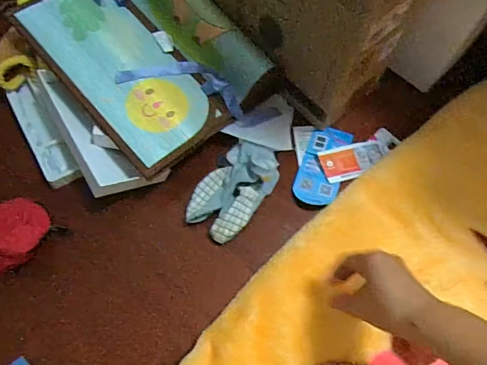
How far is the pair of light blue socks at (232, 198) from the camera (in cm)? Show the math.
Edges: (273, 151), (209, 235)
Actual size ≈ 13.9 cm
Size in the image = √((273 - 209)² + (235 - 151)²) = 106 px
Focal length ≈ 430 px
Depth = focal length · actual size / size in the image = 430 · 13.9 / 106 = 56.4 cm
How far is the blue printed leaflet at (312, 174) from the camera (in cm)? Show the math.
Edges: (333, 128), (308, 205)
Actual size ≈ 11.8 cm
Size in the image = √((333 - 308)² + (205 - 128)²) = 81 px
Depth = focal length · actual size / size in the image = 430 · 11.8 / 81 = 62.6 cm
